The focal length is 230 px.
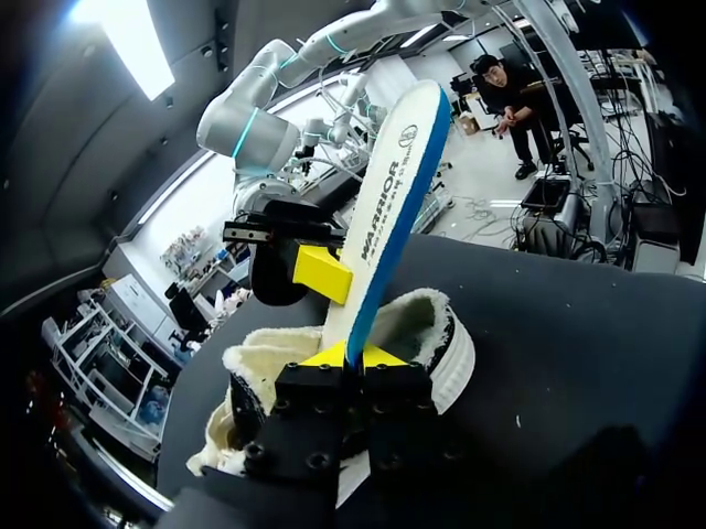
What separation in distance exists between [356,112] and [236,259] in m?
3.590

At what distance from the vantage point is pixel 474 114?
2.884m

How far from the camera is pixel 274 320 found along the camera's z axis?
0.385 metres

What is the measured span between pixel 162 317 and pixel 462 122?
640.9 cm

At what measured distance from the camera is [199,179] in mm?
3821

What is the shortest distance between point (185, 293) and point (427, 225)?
3.250m

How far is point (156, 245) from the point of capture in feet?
11.865

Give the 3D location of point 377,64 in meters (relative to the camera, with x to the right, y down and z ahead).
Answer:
(0.573, -4.921, 4.351)

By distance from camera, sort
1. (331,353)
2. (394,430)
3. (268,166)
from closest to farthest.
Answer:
(394,430)
(331,353)
(268,166)

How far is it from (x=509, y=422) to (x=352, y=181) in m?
1.285

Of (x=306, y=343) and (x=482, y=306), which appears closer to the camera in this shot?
(x=306, y=343)

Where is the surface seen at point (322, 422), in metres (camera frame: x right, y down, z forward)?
(-0.010, 0.052, 0.060)

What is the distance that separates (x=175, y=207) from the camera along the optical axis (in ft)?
12.123

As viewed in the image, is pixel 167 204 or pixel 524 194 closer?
pixel 524 194

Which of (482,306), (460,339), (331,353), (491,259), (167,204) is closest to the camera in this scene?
(331,353)

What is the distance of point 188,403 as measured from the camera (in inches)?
12.87

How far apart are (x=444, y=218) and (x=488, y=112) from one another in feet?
7.616

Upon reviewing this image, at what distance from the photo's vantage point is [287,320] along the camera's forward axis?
0.355 metres

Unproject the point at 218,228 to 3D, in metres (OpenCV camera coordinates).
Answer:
(-2.800, -0.622, 4.192)

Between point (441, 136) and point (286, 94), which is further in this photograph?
point (286, 94)

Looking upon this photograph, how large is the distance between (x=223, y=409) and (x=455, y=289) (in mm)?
208

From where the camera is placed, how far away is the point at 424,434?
0.176 feet

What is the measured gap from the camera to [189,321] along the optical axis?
2542 millimetres
